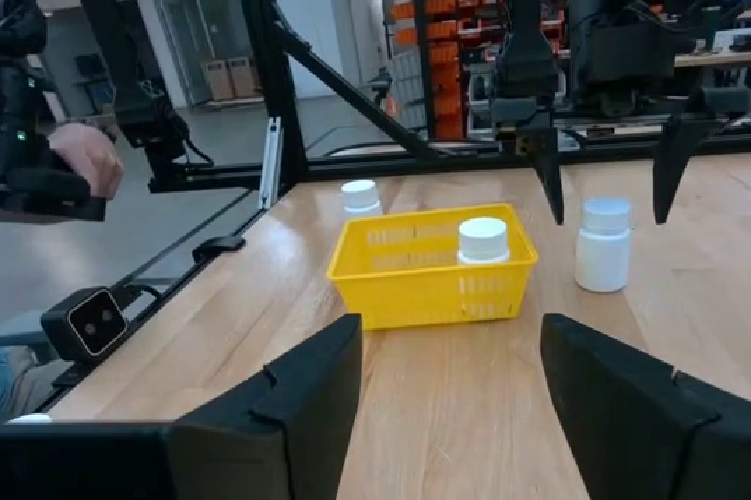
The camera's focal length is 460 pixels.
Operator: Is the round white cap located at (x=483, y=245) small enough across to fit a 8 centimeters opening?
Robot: yes
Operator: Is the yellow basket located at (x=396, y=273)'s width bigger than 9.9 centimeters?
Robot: yes
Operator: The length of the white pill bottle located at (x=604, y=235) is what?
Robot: 7.6 centimeters
